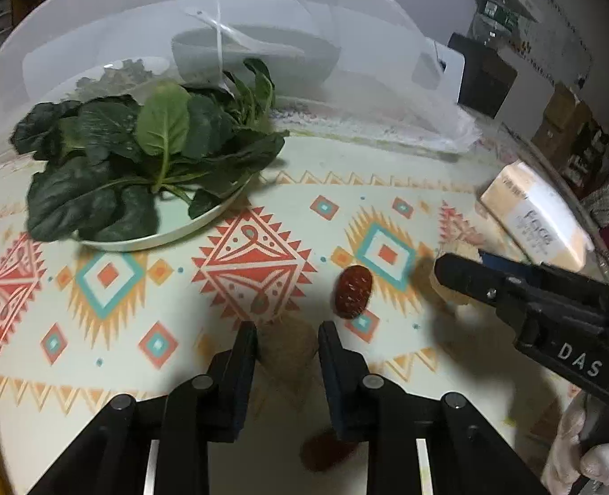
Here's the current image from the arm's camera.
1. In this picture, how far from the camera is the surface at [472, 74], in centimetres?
95.7
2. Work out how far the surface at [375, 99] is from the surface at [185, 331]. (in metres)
0.274
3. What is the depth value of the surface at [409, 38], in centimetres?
22.3
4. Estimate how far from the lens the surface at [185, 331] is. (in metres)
0.126
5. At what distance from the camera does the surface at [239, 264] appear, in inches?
6.1
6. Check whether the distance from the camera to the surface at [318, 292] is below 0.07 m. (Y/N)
N
